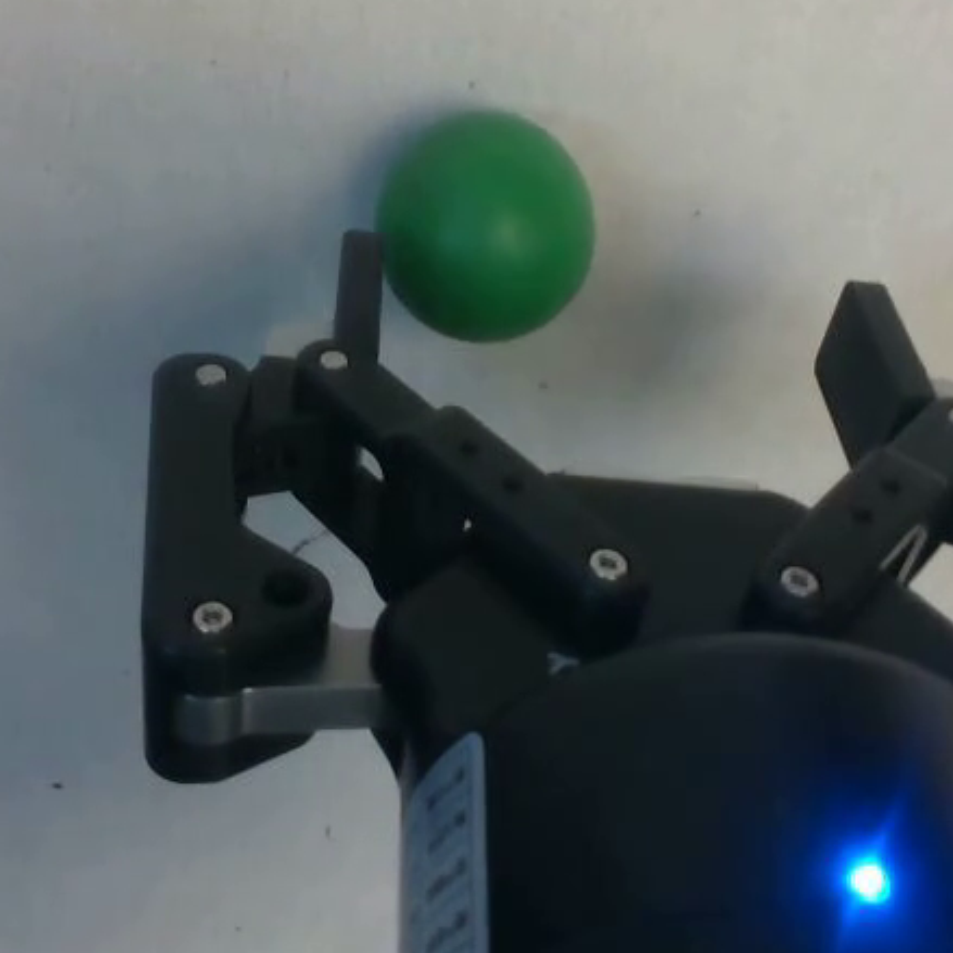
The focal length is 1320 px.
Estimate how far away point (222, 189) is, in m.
0.272
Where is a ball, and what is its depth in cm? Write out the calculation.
Pixel: (487, 224)
Edges: (464, 111), (508, 339)
Size in pixels = sqrt((508 - 464)^2 + (339 - 111)^2) = 232 px
True size: about 4.2 cm
Depth = focal length * true size / size in pixels = 1320 * 4.2 / 232 = 23.9 cm
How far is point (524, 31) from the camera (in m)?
0.251
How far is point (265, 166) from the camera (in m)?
0.269
